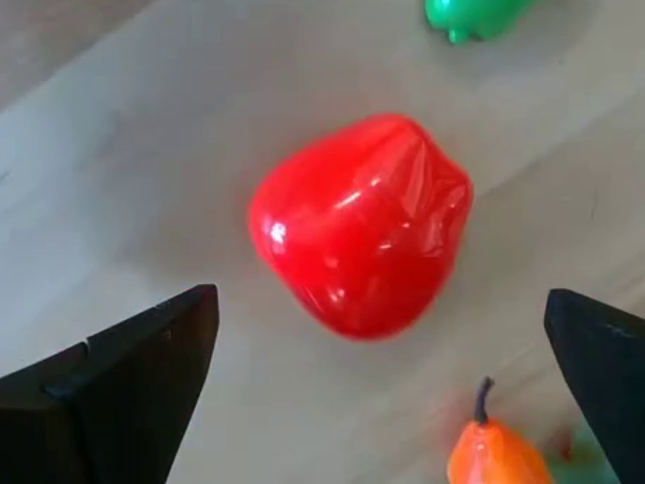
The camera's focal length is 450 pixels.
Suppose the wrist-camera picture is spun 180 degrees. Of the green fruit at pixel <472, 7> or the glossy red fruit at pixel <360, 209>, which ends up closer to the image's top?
the glossy red fruit
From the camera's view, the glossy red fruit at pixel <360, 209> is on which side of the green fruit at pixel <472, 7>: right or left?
left
